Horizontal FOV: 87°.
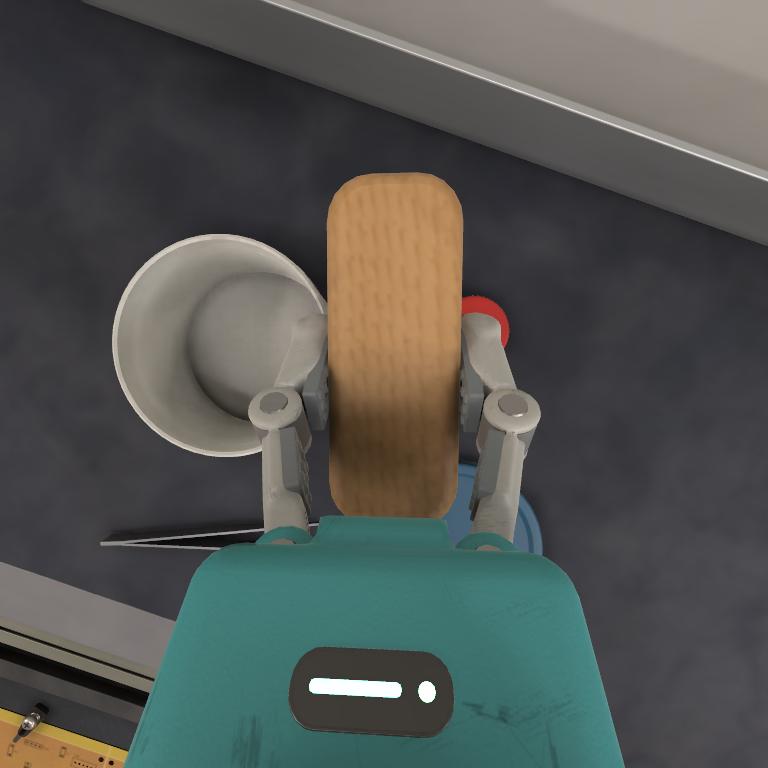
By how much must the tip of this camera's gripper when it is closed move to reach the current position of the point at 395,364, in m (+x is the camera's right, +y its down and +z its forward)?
(0.000, 0.004, -0.015)

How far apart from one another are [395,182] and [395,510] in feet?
0.280

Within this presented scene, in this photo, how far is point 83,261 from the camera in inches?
8.20

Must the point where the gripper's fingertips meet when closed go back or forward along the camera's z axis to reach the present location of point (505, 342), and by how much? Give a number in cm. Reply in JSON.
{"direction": "forward", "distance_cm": 7.2}

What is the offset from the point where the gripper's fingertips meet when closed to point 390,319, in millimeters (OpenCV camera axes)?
(-2, -8, -16)

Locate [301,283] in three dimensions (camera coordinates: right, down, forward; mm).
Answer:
(-41, -50, 200)

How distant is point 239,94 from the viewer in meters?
0.200

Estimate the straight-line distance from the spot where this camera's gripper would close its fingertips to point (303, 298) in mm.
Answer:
103

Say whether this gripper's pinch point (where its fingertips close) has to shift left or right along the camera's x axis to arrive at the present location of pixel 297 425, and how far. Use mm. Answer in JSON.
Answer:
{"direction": "left", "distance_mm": 24}

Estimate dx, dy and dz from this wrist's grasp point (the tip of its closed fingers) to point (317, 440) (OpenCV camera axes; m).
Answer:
(-0.039, 0.039, 0.094)

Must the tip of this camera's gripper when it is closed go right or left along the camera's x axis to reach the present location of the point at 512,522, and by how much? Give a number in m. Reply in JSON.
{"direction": "right", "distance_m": 0.022}

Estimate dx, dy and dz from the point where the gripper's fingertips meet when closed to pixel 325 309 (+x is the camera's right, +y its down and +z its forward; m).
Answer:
(-0.026, -0.020, 0.037)

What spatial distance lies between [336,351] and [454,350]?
3.1cm

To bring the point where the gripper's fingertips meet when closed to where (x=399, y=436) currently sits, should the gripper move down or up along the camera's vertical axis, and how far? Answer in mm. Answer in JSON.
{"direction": "down", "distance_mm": 23}

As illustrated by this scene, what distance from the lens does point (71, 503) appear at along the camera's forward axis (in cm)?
21.9

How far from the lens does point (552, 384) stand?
0.685 feet

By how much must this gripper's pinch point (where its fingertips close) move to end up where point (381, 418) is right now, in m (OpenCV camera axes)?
(-0.004, 0.018, -0.013)

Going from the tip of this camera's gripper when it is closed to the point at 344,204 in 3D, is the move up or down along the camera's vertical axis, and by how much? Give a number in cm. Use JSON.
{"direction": "up", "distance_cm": 3.7}

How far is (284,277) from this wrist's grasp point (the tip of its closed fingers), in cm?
11.1
